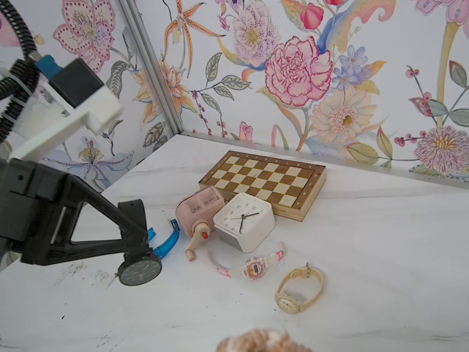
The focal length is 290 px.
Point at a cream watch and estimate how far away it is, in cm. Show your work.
Position in the image: (290, 304)
Edges: (279, 307), (320, 271)
Apparent size = sqrt((320 - 279)**2 + (307 - 271)**2) = 55 px
Actual size ~ 8.0 cm
Distance from the camera = focal length * actual size / apparent size = 290 * 8.0 / 55 = 42.2 cm
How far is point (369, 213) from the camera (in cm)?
48.6
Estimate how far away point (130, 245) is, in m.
0.243
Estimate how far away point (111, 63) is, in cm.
75.8
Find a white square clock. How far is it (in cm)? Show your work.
Position in the image: (244, 219)
Edges: (226, 242), (263, 200)
Apparent size = sqrt((263 - 226)**2 + (242 - 200)**2) = 56 px
Actual size ~ 9.6 cm
Distance from the camera = focal length * actual size / apparent size = 290 * 9.6 / 56 = 49.7 cm
